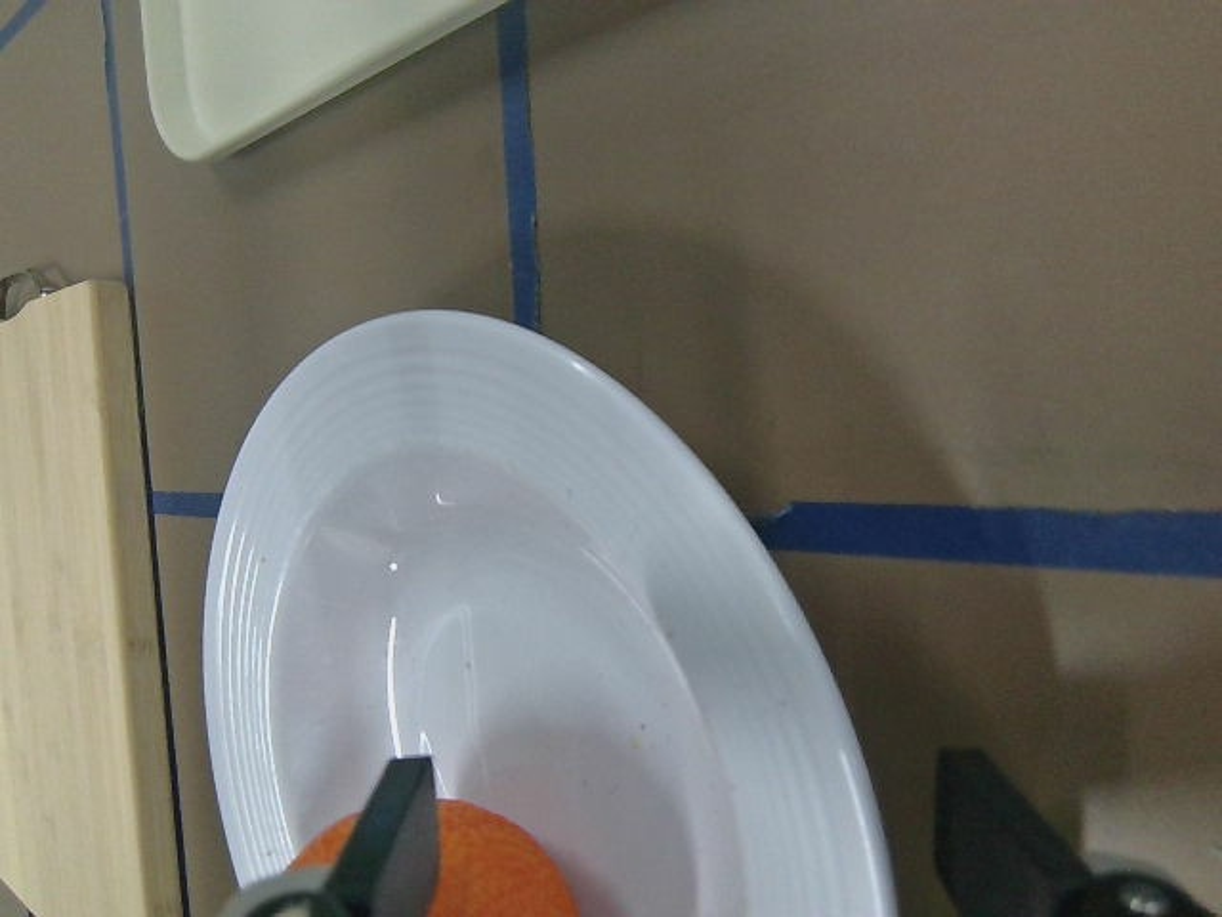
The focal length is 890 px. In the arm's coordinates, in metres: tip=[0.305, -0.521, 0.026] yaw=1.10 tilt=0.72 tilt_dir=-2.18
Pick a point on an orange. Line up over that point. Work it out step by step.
Orange: at (499, 874)
Spot straight below the gripper: (755, 741)
Error right in the picture ≈ -0.048 m
Error up in the picture ≈ -0.031 m
Picture right, in the arm's axes = (cos(yaw), sin(yaw)) = (cos(1.10), sin(1.10)) = (0.454, 0.891)
Picture up, in the arm's axes = (-sin(yaw), cos(yaw)) = (-0.891, 0.454)
Move = error right * picture right + error up * picture up = -0.048 * (0.454, 0.891) + (-0.031) * (-0.891, 0.454) = (0.006, -0.057) m
New position = tip + move = (0.305, -0.521) + (0.006, -0.057) = (0.311, -0.578) m
Distance to move = sqrt(0.006^2 + (-0.057)^2) = 0.057 m
Lined up to begin with (within 0.02 m)? 0.057 >= 0.02, so no
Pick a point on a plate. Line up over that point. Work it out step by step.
Plate: at (478, 568)
Spot straight below the gripper: (755, 741)
Error right in the picture ≈ -0.074 m
Error up in the picture ≈ 0.030 m
Picture right, in the arm's axes = (cos(yaw), sin(yaw)) = (cos(1.10), sin(1.10)) = (0.454, 0.891)
Picture up, in the arm's axes = (-sin(yaw), cos(yaw)) = (-0.891, 0.454)
Move = error right * picture right + error up * picture up = -0.074 * (0.454, 0.891) + 0.030 * (-0.891, 0.454) = (-0.060, -0.052) m
New position = tip + move = (0.305, -0.521) + (-0.060, -0.052) = (0.245, -0.573) m
Distance to move = sqrt((-0.060)^2 + (-0.052)^2) = 0.079 m
Lined up to begin with (within 0.02 m)? 0.079 >= 0.02, so no
